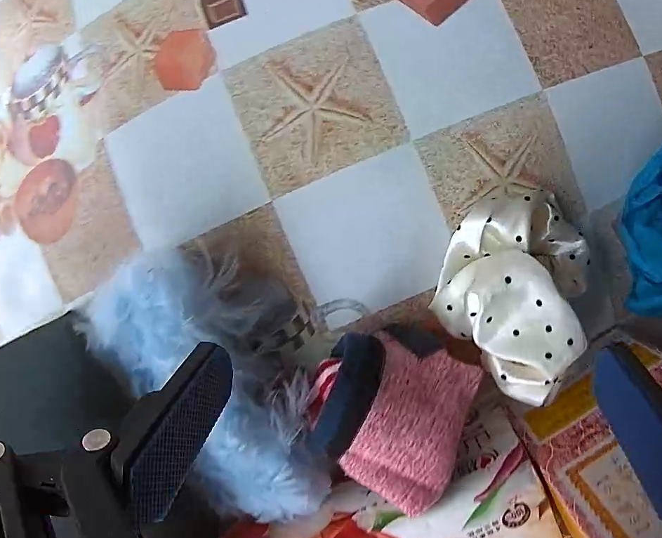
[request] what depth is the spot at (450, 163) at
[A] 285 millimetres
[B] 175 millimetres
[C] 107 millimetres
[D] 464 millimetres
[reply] B
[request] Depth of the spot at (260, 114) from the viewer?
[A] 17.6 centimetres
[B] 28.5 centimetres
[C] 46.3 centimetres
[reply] A
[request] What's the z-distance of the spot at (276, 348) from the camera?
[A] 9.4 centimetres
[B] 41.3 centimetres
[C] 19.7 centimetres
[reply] C
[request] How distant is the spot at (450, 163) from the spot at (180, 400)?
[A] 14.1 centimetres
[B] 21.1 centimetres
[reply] A
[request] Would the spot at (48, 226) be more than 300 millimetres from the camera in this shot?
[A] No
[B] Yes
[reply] A
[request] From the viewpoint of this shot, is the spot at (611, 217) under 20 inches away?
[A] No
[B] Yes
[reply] B
